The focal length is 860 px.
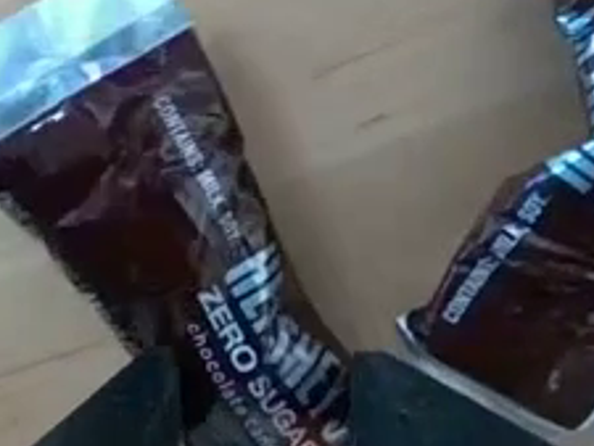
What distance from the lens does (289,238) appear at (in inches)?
4.47

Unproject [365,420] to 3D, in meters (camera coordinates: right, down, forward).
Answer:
(0.008, 0.023, 0.100)

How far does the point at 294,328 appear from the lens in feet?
0.345

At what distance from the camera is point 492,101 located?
0.353 feet

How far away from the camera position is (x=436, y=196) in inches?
4.37

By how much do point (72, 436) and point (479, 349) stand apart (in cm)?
4.9

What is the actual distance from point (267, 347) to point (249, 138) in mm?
27

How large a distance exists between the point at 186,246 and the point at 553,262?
0.041 m

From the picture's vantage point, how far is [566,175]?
9.5 cm

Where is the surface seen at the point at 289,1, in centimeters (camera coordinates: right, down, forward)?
(-0.1, -2.7, 10.5)

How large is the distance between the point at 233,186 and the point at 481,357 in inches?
1.39

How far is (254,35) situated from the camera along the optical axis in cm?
10.6

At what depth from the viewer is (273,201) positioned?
112 millimetres

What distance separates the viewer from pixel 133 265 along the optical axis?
0.326 ft

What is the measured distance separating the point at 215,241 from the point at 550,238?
1.46 inches

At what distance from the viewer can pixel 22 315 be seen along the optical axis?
0.118m

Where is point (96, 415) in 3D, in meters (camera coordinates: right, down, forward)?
(-0.020, 0.019, 0.083)

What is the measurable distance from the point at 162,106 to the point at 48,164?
0.015 m
